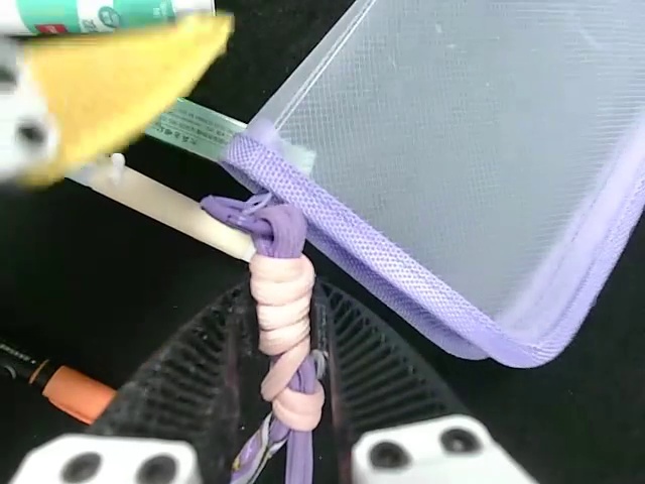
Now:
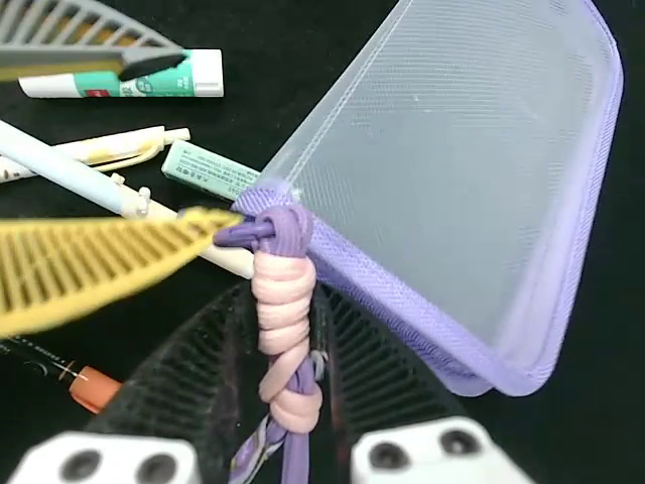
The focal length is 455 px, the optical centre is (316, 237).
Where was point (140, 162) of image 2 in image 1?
hidden
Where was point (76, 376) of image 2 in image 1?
[50, 377]
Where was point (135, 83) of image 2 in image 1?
[98, 13]
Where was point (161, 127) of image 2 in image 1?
hidden
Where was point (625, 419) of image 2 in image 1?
out of view
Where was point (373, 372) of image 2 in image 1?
on the gripper
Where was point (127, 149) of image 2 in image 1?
hidden
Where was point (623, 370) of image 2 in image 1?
out of view
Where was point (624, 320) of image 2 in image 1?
out of view
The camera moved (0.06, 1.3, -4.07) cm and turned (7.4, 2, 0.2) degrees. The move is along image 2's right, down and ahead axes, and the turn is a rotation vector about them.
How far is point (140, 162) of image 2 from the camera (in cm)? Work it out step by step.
Match in image 1: hidden, so can't triangulate
Depth by eye ~ 21.0 cm
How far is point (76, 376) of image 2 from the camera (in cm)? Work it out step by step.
Match in image 1: (50, 377)
Lens distortion: small
Without the rotation = (50, 377) rotated by (-7.4, -2, -0.2) degrees = (14, 449)
Parallax in y = 449 - 376 = 73 px
Pixels from centre = 449 - 237 = 212 px
Depth = (focal length * move down - pixels from centre * move ahead) / parallax = (455 * 1.3 - 212 * (-4.07)) / 73 = (591.5 - (-862.84)) / 73 = 1454.34 / 73 = 19.9 cm
